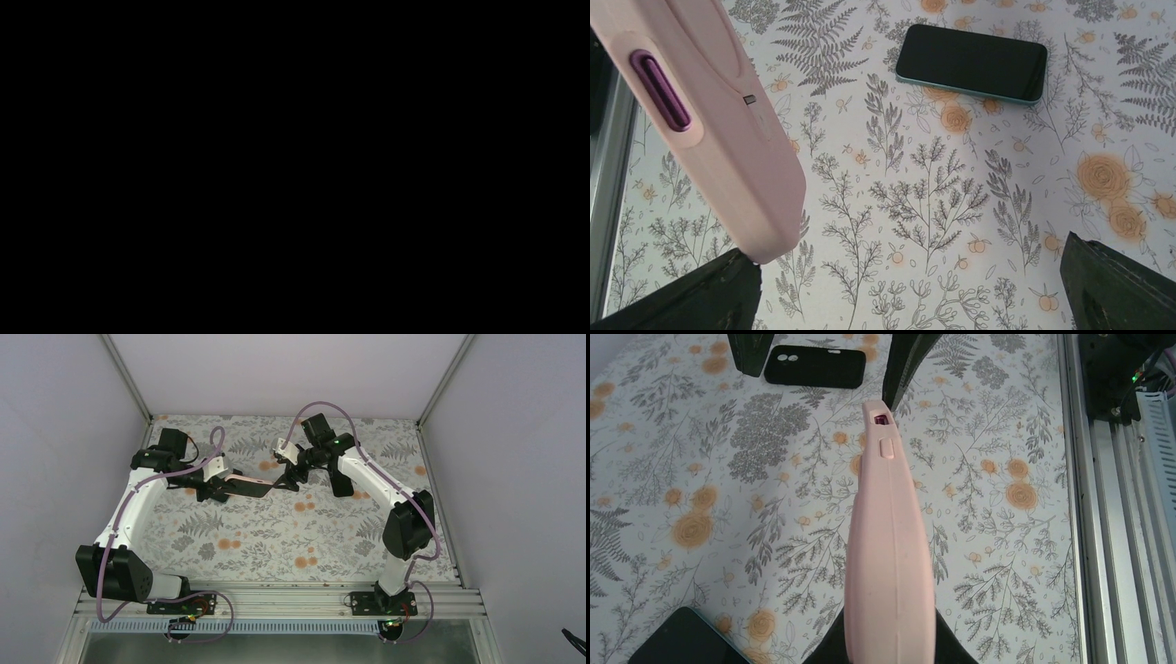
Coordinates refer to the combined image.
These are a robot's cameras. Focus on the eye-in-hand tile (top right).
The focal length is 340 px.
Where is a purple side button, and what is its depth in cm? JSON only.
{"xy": [659, 89], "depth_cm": 7.4}
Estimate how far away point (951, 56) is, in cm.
34.5
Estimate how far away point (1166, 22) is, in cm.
35.8
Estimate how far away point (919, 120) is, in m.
0.330
